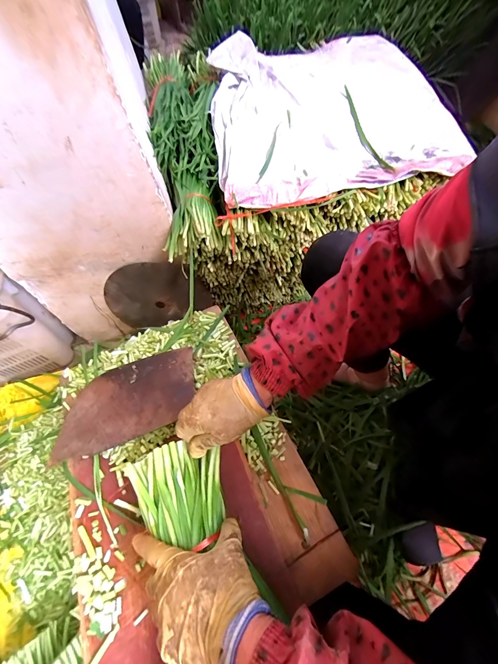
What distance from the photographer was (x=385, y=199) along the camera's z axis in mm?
595

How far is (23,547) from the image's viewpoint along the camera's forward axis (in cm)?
62.8

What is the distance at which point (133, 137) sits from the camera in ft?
1.528

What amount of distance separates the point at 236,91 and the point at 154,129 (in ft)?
0.668

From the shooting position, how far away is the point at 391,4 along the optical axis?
0.849 meters

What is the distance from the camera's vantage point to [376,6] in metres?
0.840

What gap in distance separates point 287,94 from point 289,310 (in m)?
0.551

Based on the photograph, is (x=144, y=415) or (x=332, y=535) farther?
(x=144, y=415)

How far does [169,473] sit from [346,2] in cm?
135.0

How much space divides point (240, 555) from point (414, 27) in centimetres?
133.3

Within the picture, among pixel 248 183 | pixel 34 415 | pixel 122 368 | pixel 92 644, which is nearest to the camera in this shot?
pixel 92 644

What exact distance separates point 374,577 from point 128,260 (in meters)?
0.799

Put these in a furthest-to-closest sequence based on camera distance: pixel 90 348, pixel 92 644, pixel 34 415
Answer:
pixel 90 348 → pixel 34 415 → pixel 92 644

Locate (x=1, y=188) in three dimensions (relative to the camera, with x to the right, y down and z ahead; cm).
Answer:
(-40.3, -23.4, 47.8)

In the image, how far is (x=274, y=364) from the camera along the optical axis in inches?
12.97

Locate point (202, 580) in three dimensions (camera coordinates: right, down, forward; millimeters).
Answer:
(-42, 226, 267)

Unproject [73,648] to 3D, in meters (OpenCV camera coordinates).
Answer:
(-0.272, 0.491, 0.455)

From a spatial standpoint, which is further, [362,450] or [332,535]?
[362,450]

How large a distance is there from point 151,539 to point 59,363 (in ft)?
2.181

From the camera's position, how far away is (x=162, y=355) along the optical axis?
0.518 meters

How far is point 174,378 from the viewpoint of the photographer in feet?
1.610

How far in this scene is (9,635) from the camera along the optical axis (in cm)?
56.6

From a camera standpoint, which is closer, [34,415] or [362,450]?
[362,450]
